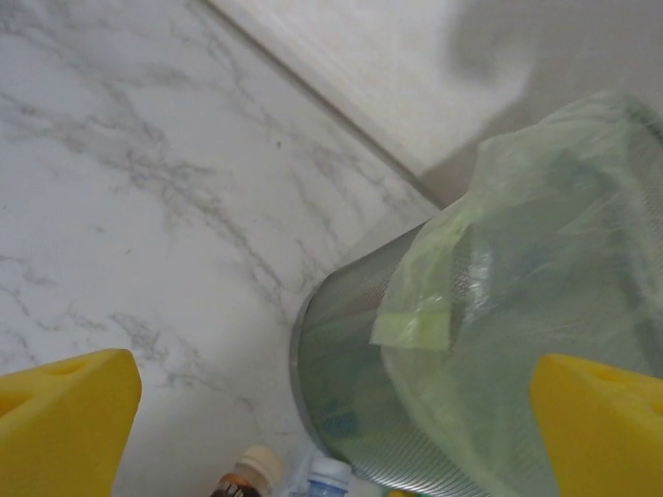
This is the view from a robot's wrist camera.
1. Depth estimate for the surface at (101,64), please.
The range from the camera to the surface at (101,64) is 0.353 m.
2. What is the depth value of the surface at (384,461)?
Seen from the camera, the surface at (384,461) lies at a depth of 0.284 m.
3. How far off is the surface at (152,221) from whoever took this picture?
The surface at (152,221) sits 0.334 m from the camera.
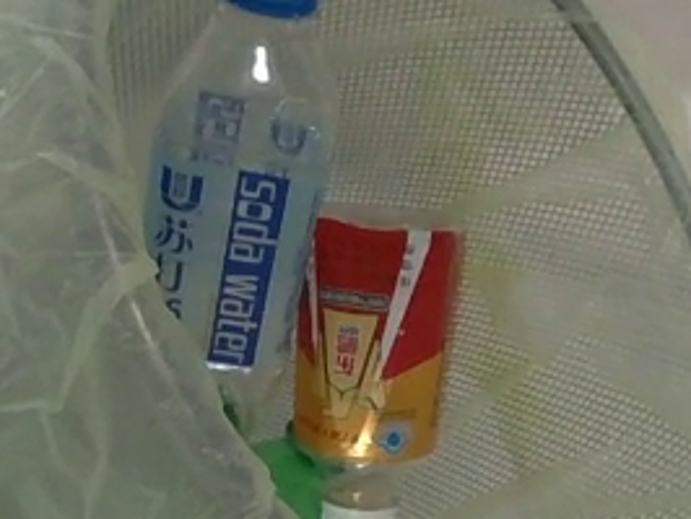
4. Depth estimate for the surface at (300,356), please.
The range from the camera to the surface at (300,356) is 0.385 m.
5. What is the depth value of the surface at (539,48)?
Seen from the camera, the surface at (539,48) lies at a depth of 0.369 m.
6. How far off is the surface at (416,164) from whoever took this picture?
The surface at (416,164) sits 0.408 m from the camera.
